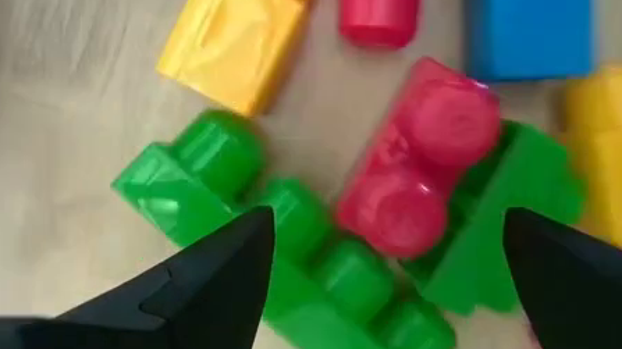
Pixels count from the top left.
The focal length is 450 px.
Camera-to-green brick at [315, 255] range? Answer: About 14.9 centimetres from the camera.
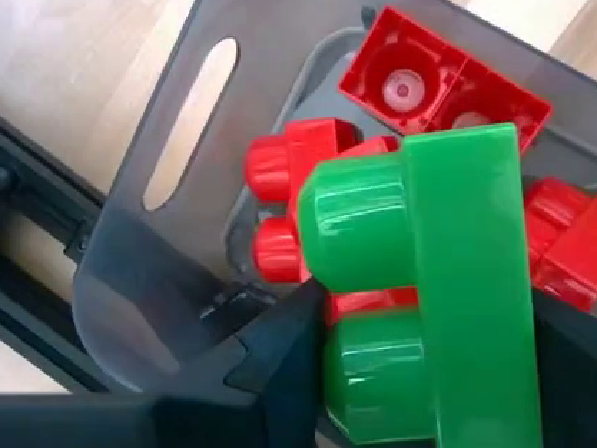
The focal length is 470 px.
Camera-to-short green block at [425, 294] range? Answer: About 7.5 centimetres from the camera.
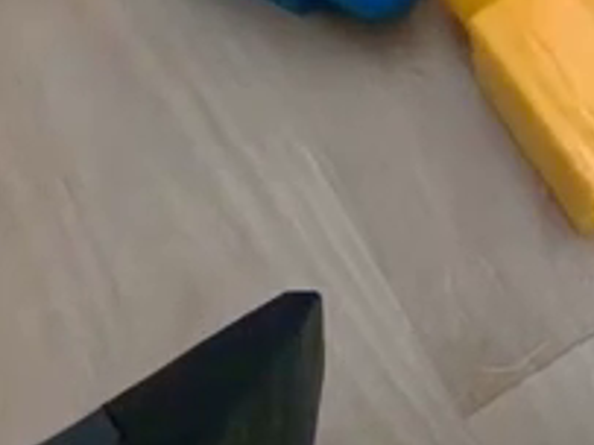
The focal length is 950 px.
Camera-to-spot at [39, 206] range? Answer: About 20.2 centimetres from the camera.
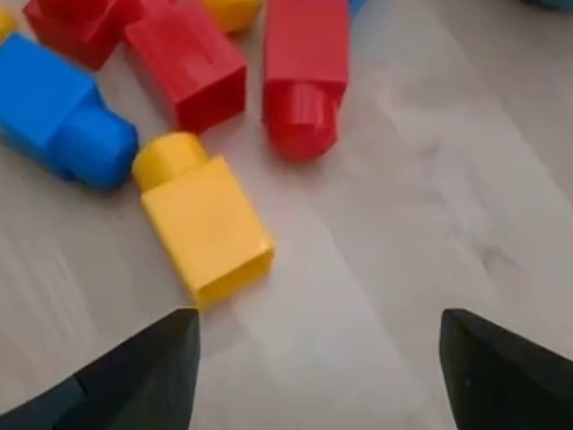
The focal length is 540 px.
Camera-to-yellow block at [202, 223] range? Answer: About 17.6 centimetres from the camera.
